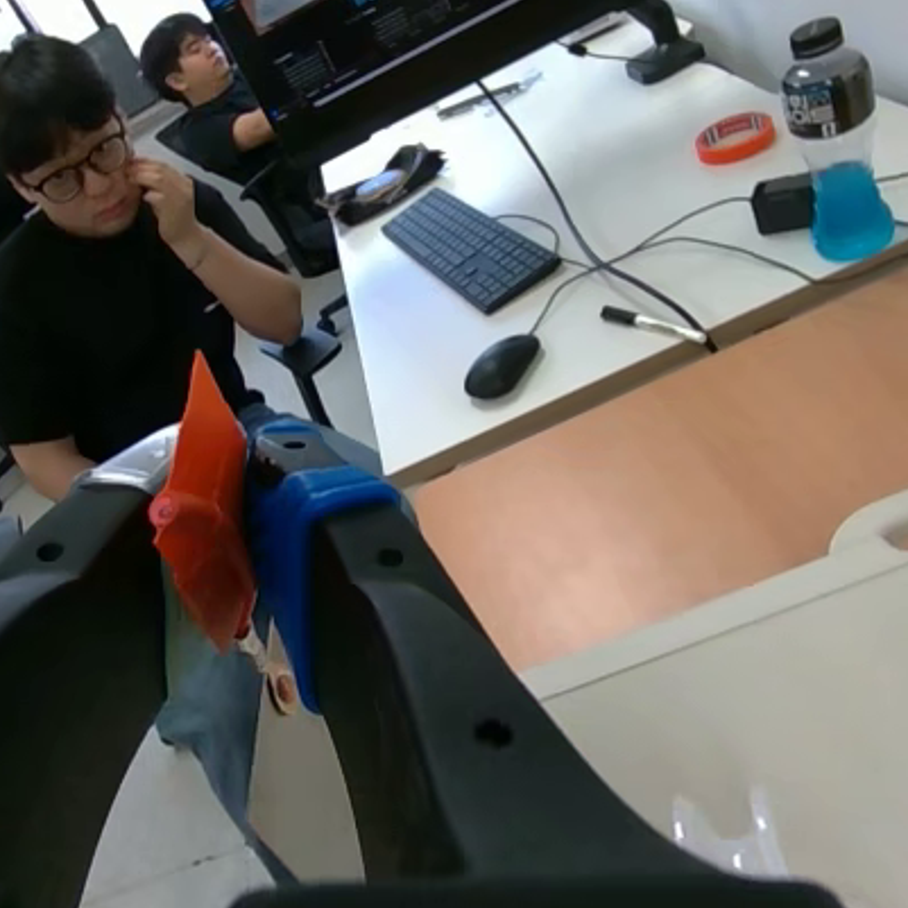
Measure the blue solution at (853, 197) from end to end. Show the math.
Physical size ≈ 9.0 cm
Endpoints: (853, 161), (853, 259)
Size in pixels = 259 - 161 = 98 px
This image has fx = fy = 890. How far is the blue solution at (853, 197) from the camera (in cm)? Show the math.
Depth = focal length * physical size / size in pixels = 890 * 9.0 / 98 = 81.7 cm
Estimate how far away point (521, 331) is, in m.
1.011
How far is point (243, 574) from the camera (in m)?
0.113
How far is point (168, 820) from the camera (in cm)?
163.7
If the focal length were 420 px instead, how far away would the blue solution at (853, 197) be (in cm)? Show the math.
Depth = focal length * physical size / size in pixels = 420 * 9.0 / 98 = 38.6 cm
